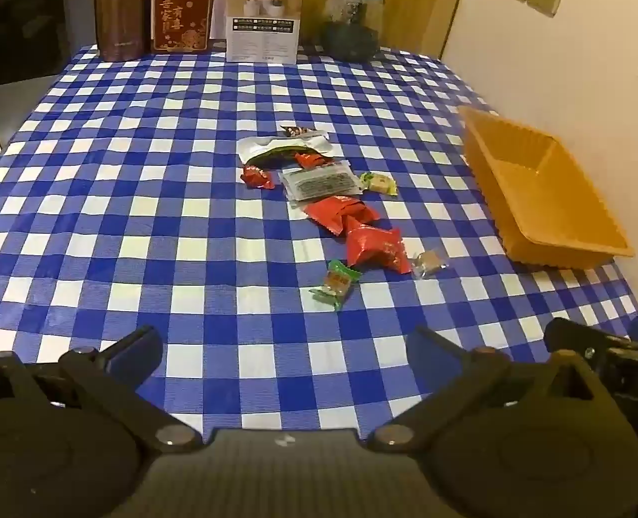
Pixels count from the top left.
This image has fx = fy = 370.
What's nearer the camera in this picture, the point at (x=463, y=470) or the point at (x=357, y=413)?
the point at (x=463, y=470)
Which is further into the scene, the point at (x=392, y=18) or the point at (x=312, y=96)?
the point at (x=392, y=18)
Say which is more distant from the camera: the point at (x=295, y=405) or the point at (x=510, y=22).
the point at (x=510, y=22)
does the point at (x=267, y=94) sit further than 100 cm away from the lens
True or false?
false
